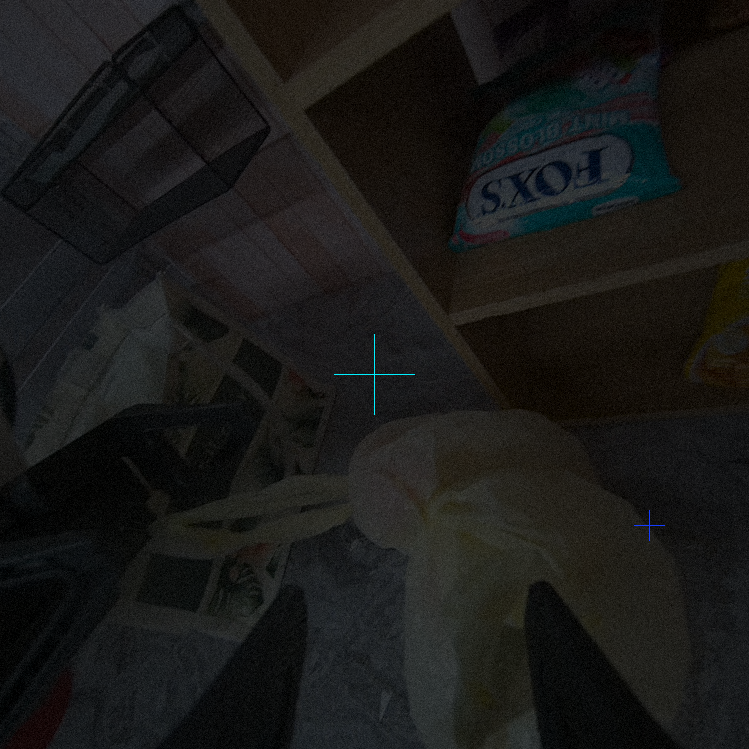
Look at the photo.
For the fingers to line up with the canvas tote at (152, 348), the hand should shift 266 mm to the left.
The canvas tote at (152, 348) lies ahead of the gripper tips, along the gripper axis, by 340 mm.
